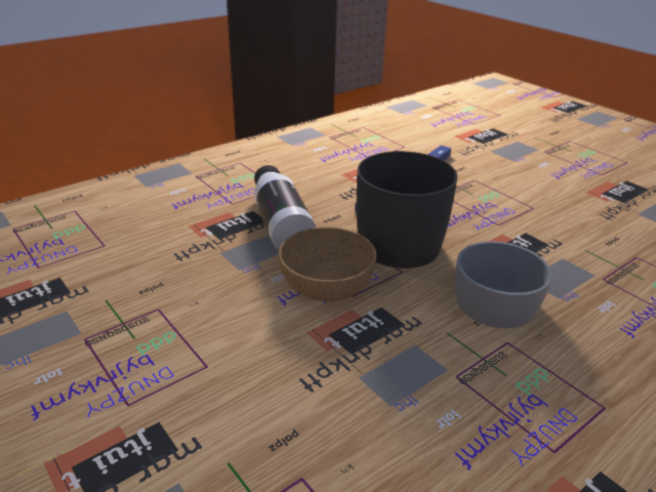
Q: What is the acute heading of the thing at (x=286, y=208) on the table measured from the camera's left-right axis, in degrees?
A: 73 deg
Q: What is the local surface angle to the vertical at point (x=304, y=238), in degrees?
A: 6 deg
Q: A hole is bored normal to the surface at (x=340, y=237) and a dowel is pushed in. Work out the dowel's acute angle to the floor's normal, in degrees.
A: 83 deg
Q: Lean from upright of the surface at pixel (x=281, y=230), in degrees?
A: 0 deg
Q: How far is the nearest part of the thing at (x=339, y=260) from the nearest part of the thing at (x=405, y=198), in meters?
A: 0.008 metres
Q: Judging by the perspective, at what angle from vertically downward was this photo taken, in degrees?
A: 57 deg
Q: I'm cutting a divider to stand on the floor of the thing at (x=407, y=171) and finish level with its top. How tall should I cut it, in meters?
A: 0.078 metres
